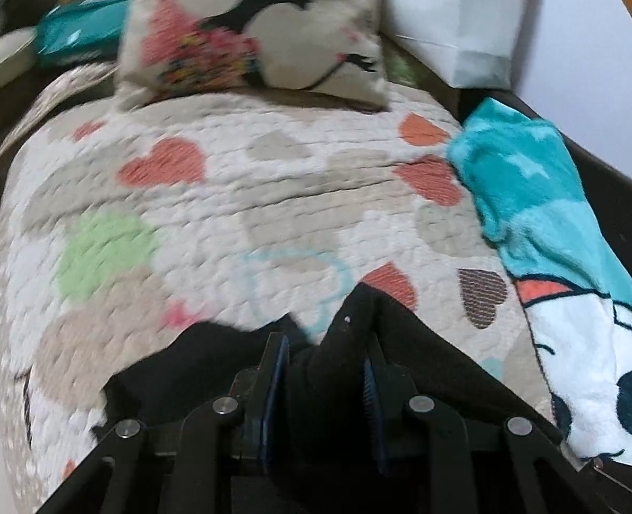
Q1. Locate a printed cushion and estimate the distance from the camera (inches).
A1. (x=261, y=0), 11.3 inches

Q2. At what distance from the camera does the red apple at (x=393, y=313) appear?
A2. The camera can't see the red apple from here.

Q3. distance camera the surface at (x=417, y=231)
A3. 13.7 inches

